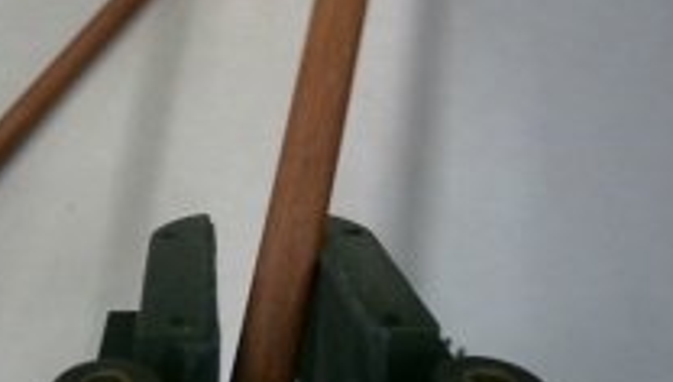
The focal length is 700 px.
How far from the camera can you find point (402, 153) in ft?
0.561

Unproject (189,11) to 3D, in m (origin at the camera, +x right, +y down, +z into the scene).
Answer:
(-0.038, -0.046, 0.179)

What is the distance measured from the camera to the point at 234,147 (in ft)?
0.549

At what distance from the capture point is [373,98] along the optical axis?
0.175 meters

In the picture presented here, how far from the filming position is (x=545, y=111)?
0.178 metres

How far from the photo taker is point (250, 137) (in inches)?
6.64

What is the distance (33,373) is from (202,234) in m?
0.074

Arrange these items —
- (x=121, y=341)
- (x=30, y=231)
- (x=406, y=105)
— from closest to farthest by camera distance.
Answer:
(x=121, y=341)
(x=30, y=231)
(x=406, y=105)

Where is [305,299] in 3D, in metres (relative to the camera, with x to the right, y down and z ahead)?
(-0.004, 0.014, 0.091)

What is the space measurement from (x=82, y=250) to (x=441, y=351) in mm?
104

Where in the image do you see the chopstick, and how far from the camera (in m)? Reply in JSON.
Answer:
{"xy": [289, 237], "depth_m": 0.091}

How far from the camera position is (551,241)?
168 millimetres

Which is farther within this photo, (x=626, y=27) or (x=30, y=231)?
(x=626, y=27)

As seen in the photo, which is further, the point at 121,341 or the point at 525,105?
the point at 525,105

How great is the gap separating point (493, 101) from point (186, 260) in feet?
0.352

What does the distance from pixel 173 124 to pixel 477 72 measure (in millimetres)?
74

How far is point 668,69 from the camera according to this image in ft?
0.607

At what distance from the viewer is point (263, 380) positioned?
8.6cm
